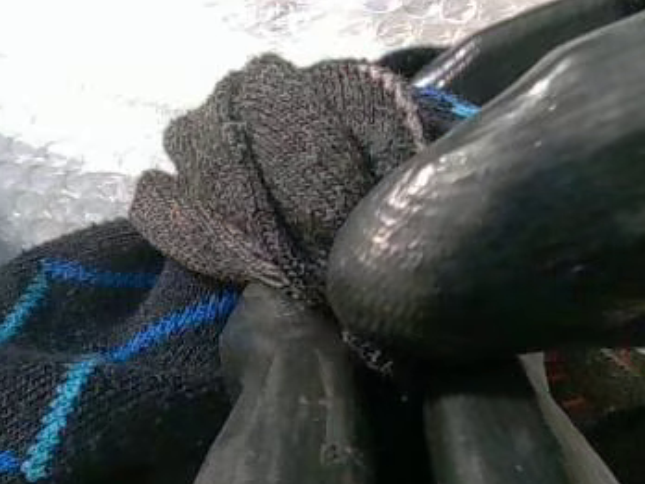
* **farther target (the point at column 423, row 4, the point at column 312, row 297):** point at column 423, row 4
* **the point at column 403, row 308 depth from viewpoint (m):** 0.06
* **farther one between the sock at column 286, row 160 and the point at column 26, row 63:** point at column 26, row 63
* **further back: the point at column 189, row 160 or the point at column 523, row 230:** point at column 189, row 160
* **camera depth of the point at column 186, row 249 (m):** 0.09
